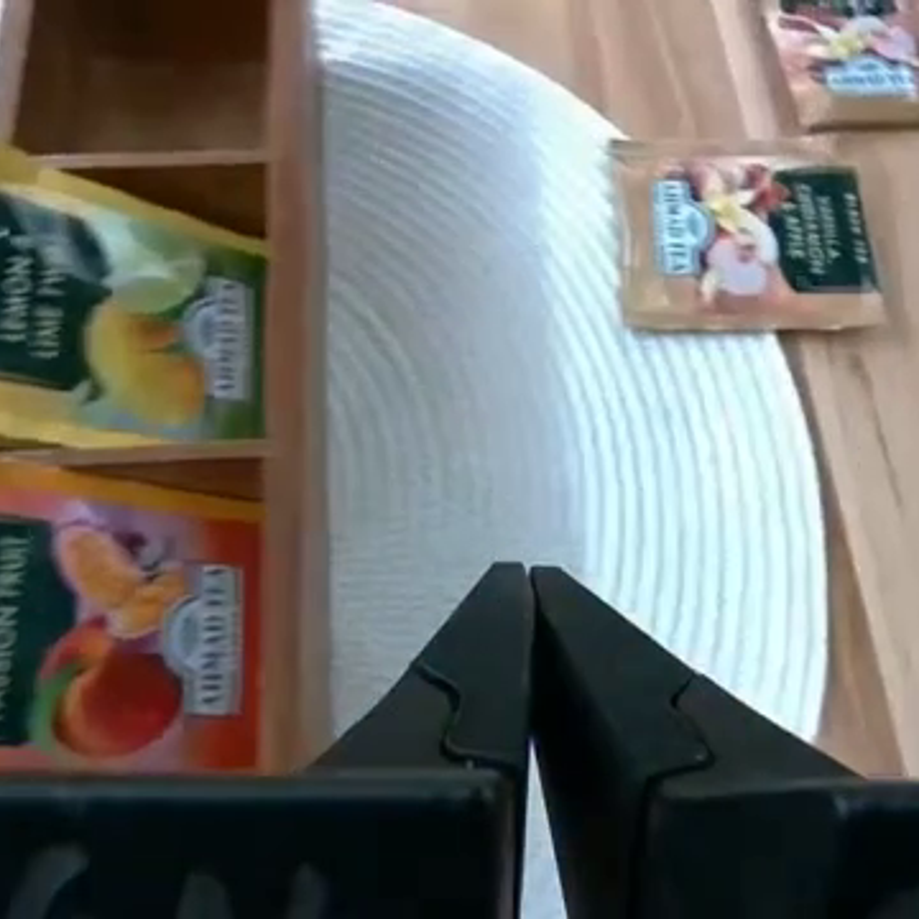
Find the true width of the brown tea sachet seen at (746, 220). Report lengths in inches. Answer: approximately 3.0 inches
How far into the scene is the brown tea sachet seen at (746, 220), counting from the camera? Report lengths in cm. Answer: approximately 25.1 centimetres
